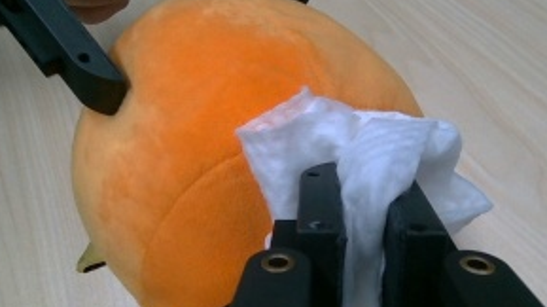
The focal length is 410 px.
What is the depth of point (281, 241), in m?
0.077
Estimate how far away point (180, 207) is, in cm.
10.2
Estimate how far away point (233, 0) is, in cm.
13.5
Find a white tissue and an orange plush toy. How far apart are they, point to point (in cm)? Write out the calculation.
White tissue: pixel (390, 150), depth: about 8.9 cm
Orange plush toy: pixel (218, 55), depth: about 12.4 cm
Gap in the image plane: about 5.4 cm
Depth gap = 12.4 - 8.9 = 3.5 cm
Distance = sqrt(gap in the image plane^2 + depth gap^2) = sqrt(5.4^2 + 3.5^2) = 6.4 cm
